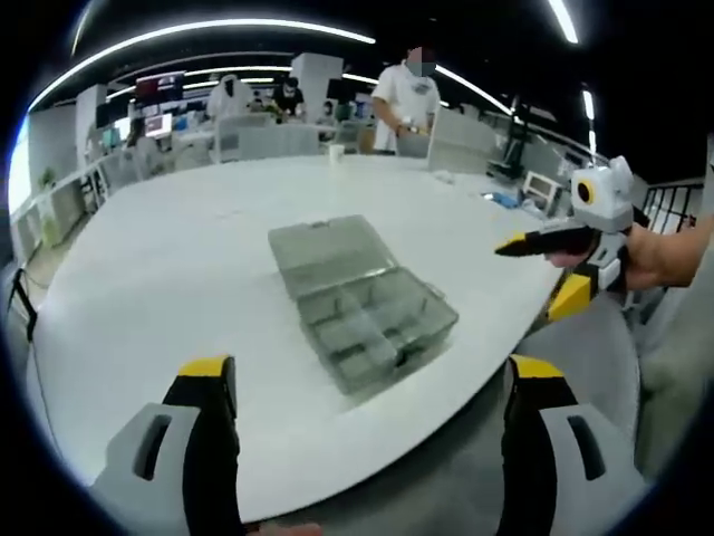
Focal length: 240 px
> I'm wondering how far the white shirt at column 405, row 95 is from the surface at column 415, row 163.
0.53 m
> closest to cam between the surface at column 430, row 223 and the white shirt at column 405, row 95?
the surface at column 430, row 223
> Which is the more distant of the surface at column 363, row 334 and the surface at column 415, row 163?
the surface at column 415, row 163
